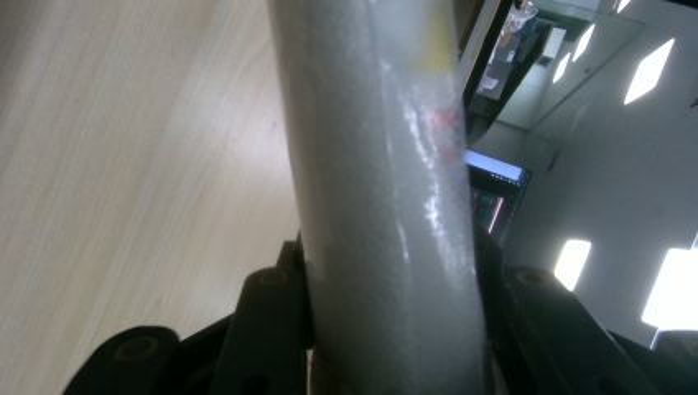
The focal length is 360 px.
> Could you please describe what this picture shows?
A black gripper holds a whitish, shiny, roughly cylindrical object close to the camera, with a light wood-look surface on the left and a lit screen and bright ceiling lights on the right.
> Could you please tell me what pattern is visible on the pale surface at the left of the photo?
It has a fine, streaky wood-grain pattern.
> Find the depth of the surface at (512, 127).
About 3.8 metres
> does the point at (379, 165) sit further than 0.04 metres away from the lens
Yes
